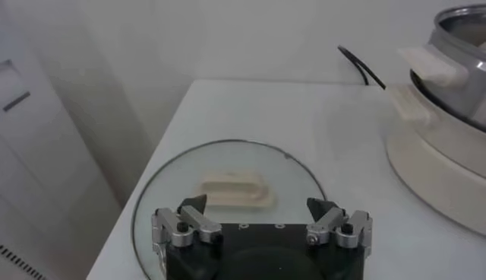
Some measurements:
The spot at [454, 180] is three inches above the work surface.
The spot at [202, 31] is five inches above the work surface.
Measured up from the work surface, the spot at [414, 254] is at zero inches.
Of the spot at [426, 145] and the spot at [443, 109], the spot at [443, 109] is higher.
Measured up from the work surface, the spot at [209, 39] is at four inches.
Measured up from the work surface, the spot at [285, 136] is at zero inches.
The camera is thirteen inches above the work surface.
